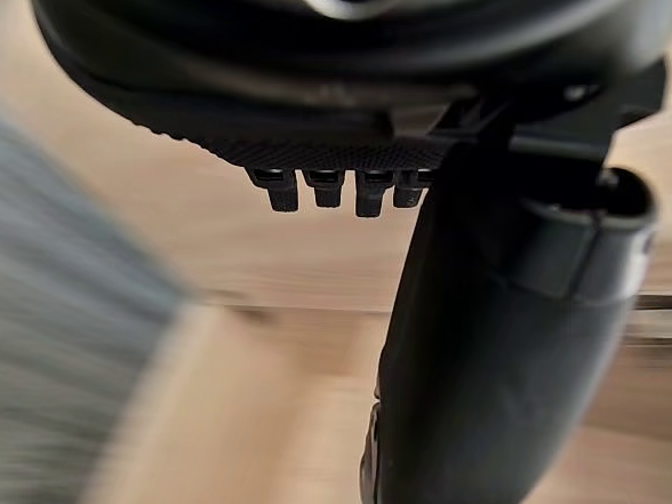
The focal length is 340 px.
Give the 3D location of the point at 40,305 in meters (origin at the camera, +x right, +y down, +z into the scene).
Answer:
(-0.456, 0.084, 0.545)

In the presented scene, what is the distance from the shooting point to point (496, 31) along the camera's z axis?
0.04m

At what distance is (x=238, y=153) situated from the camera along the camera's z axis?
81 millimetres

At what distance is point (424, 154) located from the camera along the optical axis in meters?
0.07

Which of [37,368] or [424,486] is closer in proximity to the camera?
[424,486]

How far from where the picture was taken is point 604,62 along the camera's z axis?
4.5 centimetres

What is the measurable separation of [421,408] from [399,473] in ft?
0.06

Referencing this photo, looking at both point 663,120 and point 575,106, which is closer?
point 575,106

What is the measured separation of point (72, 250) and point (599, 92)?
28.03 inches

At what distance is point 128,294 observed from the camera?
2.090 ft

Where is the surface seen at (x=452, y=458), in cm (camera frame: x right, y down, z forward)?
(2.1, 3.8, 6.0)

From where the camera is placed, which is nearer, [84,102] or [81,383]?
[84,102]

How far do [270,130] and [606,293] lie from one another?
58 mm

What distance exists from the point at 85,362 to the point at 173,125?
0.68 meters

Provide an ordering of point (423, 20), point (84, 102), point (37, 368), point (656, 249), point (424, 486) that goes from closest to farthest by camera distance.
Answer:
point (423, 20) < point (424, 486) < point (656, 249) < point (84, 102) < point (37, 368)

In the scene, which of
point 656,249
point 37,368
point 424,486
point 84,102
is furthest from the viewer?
point 37,368

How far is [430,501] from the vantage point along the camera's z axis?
0.07 m

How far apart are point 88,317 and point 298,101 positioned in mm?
689

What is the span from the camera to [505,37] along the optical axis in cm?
4.3

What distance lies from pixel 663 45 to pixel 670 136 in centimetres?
19.4

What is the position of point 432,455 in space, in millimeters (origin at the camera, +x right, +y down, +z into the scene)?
(18, 38, 62)

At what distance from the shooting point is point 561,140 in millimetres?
49

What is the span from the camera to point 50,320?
553mm
